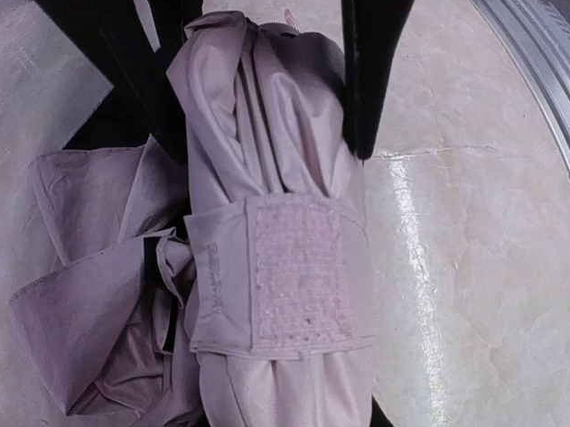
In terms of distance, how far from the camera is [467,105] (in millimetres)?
151

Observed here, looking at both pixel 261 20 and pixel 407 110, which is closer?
pixel 407 110

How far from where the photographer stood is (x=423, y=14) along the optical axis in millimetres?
180

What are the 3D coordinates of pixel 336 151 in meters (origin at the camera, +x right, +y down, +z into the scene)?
(0.012, -0.014, 0.070)

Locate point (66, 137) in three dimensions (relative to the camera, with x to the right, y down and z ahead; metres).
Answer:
(-0.128, -0.044, 0.153)

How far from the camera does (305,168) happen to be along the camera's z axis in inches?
2.57

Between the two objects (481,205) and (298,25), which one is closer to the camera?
(481,205)

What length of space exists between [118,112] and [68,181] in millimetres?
60

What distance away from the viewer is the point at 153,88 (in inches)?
2.88

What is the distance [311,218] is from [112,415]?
108 millimetres

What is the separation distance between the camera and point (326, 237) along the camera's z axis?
6.2 centimetres

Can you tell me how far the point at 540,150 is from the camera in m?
0.14

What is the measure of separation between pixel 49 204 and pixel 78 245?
25 mm

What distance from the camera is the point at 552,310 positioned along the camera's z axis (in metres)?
0.11

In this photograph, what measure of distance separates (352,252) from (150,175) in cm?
7.4

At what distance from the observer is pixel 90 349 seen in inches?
3.16

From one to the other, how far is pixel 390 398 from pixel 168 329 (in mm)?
87

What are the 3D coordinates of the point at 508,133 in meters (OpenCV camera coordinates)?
(0.125, -0.045, 0.145)

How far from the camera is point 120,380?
90mm

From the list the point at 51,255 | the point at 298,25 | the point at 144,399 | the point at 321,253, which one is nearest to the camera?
the point at 321,253

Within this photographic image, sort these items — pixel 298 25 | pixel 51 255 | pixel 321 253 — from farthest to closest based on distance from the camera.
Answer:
pixel 298 25 > pixel 51 255 > pixel 321 253

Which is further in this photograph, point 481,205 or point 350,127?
point 481,205

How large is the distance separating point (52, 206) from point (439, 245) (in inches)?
6.36
